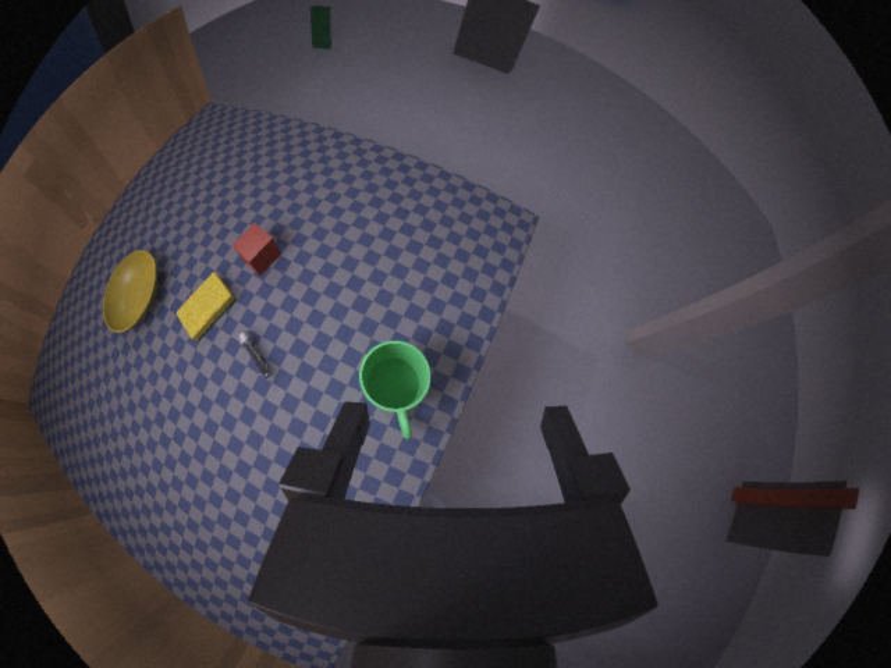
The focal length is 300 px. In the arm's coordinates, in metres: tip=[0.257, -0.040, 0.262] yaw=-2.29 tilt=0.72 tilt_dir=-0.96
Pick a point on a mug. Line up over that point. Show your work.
Mug: pixel (396, 379)
Going straight down, the gripper lands at: (412, 413)
Gap right in the image: about -0.025 m
Gap up in the image: about 0.048 m
Image right, in the arm's axes = (cos(yaw), sin(yaw)) = (cos(-2.29), sin(-2.29)) = (-0.659, -0.752)
Image up, in the arm's axes = (-sin(yaw), cos(yaw)) = (0.752, -0.659)
Move = gap right * image right + gap up * image up = -0.025 * (-0.659, -0.752) + 0.048 * (0.752, -0.659) = (0.053, -0.013) m
New position = tip + move = (0.257, -0.040) + (0.053, -0.013) = (0.310, -0.053) m
Distance to move = sqrt(0.053^2 + (-0.013)^2) = 0.055 m
Lined up to begin with (within 0.02 m)? 0.055 >= 0.02, so no
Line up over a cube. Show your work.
Cube: pixel (256, 249)
Going straight down, the gripper lands at: (412, 413)
Gap right in the image: about -0.257 m
Gap up in the image: about 0.218 m
Image right, in the arm's axes = (cos(yaw), sin(yaw)) = (cos(-2.29), sin(-2.29)) = (-0.659, -0.752)
Image up, in the arm's axes = (-sin(yaw), cos(yaw)) = (0.752, -0.659)
Move = gap right * image right + gap up * image up = -0.257 * (-0.659, -0.752) + 0.218 * (0.752, -0.659) = (0.333, 0.050) m
New position = tip + move = (0.257, -0.040) + (0.333, 0.050) = (0.590, 0.010) m
Distance to move = sqrt(0.333^2 + 0.050^2) = 0.337 m
Lined up to begin with (within 0.02 m)? 0.337 >= 0.02, so no
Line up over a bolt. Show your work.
Bolt: pixel (255, 352)
Going straight down, the gripper lands at: (412, 413)
Gap right in the image: about -0.238 m
Gap up in the image: about 0.068 m
Image right, in the arm's axes = (cos(yaw), sin(yaw)) = (cos(-2.29), sin(-2.29)) = (-0.659, -0.752)
Image up, in the arm's axes = (-sin(yaw), cos(yaw)) = (0.752, -0.659)
Move = gap right * image right + gap up * image up = -0.238 * (-0.659, -0.752) + 0.068 * (0.752, -0.659) = (0.208, 0.134) m
New position = tip + move = (0.257, -0.040) + (0.208, 0.134) = (0.465, 0.094) m
Distance to move = sqrt(0.208^2 + 0.134^2) = 0.247 m
Lined up to begin with (within 0.02 m)? 0.247 >= 0.02, so no
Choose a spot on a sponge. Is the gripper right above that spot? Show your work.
Sponge: pixel (206, 306)
Going straight down, the gripper lands at: (412, 413)
Gap right in the image: about -0.342 m
Gap up in the image: about 0.131 m
Image right, in the arm's axes = (cos(yaw), sin(yaw)) = (cos(-2.29), sin(-2.29)) = (-0.659, -0.752)
Image up, in the arm's axes = (-sin(yaw), cos(yaw)) = (0.752, -0.659)
Move = gap right * image right + gap up * image up = -0.342 * (-0.659, -0.752) + 0.131 * (0.752, -0.659) = (0.324, 0.171) m
New position = tip + move = (0.257, -0.040) + (0.324, 0.171) = (0.581, 0.131) m
Distance to move = sqrt(0.324^2 + 0.171^2) = 0.366 m
Lined up (within 0.02 m)? 0.366 >= 0.02, so no
